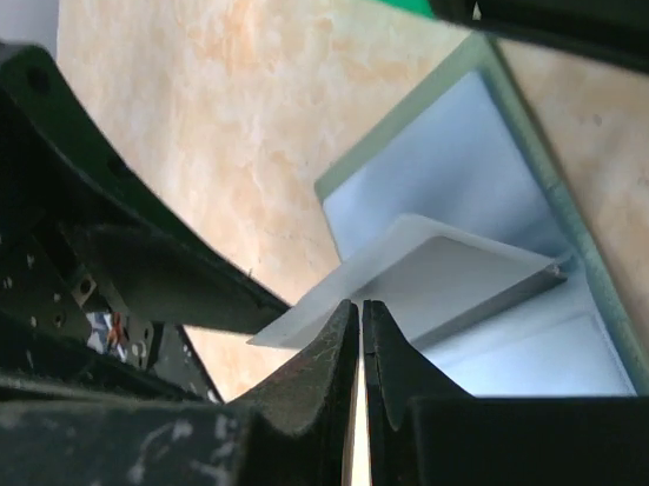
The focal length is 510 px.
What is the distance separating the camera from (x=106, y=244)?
17.4 centimetres

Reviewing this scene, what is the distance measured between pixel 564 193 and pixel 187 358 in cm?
31.4

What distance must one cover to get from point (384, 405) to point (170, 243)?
111mm

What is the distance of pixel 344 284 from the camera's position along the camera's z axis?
15.2 cm

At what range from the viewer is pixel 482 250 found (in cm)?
13.6

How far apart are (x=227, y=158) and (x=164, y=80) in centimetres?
10.4

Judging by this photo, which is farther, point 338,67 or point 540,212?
point 338,67

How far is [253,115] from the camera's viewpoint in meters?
0.28

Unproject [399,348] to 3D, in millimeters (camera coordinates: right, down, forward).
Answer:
(15, 21, 103)

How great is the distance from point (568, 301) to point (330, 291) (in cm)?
7.3

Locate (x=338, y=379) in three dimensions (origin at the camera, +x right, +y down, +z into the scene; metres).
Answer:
(0.003, 0.025, 0.095)

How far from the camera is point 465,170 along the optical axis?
0.17 meters

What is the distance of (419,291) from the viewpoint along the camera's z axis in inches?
6.02

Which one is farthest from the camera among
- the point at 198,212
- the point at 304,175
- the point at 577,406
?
the point at 198,212

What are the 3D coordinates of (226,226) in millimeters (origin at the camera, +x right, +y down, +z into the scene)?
(-59, -10, 320)

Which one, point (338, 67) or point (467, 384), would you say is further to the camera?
point (338, 67)

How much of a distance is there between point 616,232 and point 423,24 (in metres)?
0.10

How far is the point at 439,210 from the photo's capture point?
185mm

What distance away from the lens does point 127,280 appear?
0.18m

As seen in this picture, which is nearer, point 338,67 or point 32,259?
point 32,259

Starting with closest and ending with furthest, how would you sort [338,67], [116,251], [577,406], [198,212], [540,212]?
[577,406], [540,212], [116,251], [338,67], [198,212]

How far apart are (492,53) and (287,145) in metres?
0.12

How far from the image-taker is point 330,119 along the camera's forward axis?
0.23m
